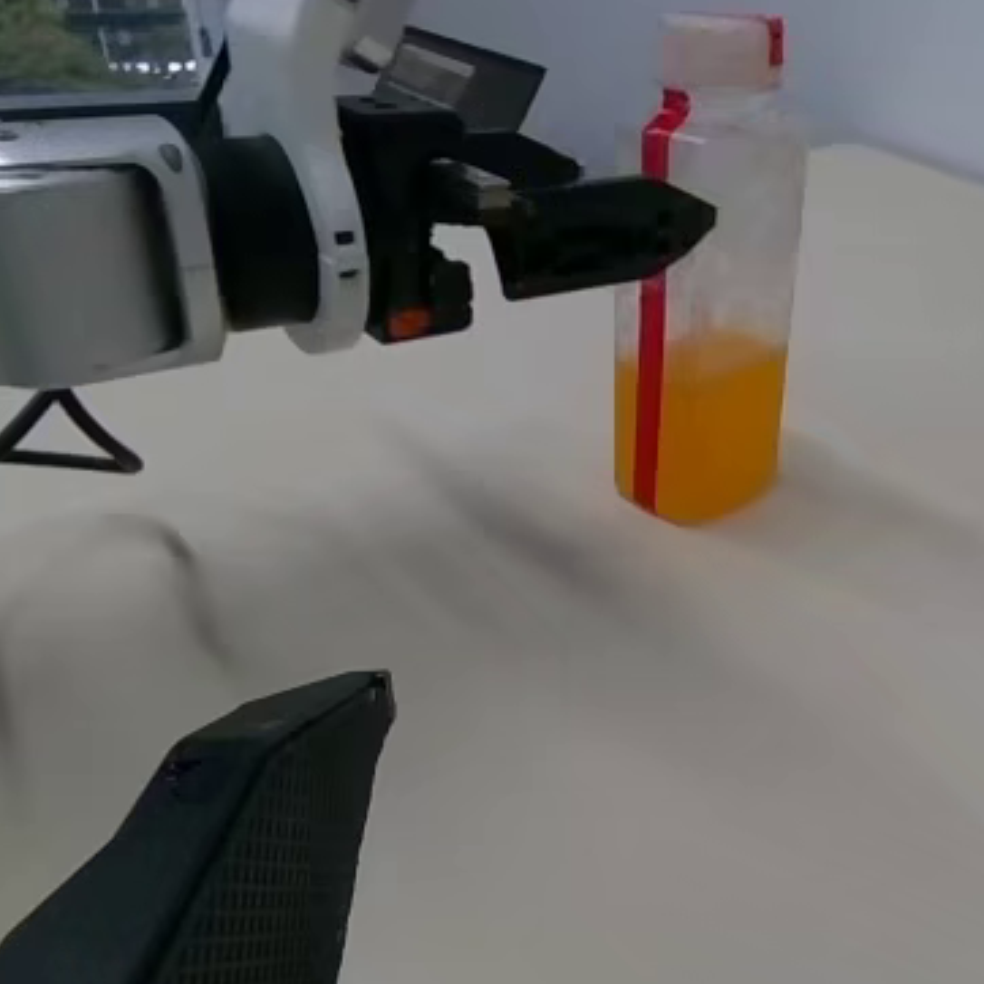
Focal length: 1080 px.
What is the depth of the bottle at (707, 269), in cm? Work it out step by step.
Physical size ≈ 16.5 cm
Edges: (683, 524), (732, 18)
Apparent size = √((732 - 683)² + (524 - 18)²) = 508 px
Depth = focal length × physical size / apparent size = 1080 × 16.5 / 508 = 35.1 cm
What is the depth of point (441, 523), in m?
0.394
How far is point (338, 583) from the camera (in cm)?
36.1
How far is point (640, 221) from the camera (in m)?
0.307
